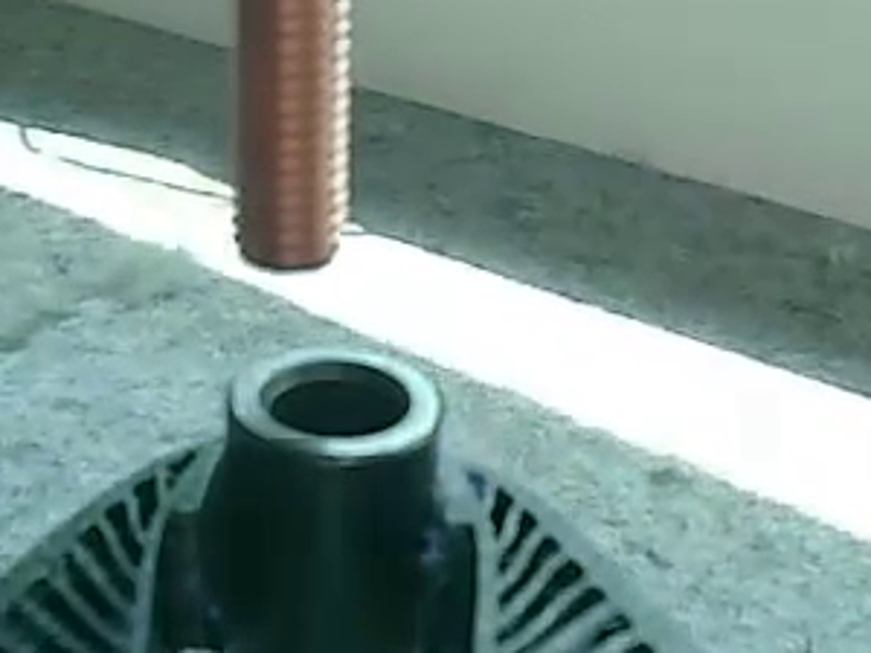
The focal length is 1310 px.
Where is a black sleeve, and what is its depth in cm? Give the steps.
Location: (323, 549)
Edge pixels: (202, 570), (446, 560)
Apparent size = √((446 − 202)² + (570 − 560)²) = 244 px
Actual size ≈ 2.1 cm
Distance = focal length × actual size ÷ apparent size = 1310 × 2.1 ÷ 244 = 11.3 cm
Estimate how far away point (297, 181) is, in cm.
10.7
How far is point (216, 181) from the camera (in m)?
0.487
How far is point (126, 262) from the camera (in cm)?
43.1
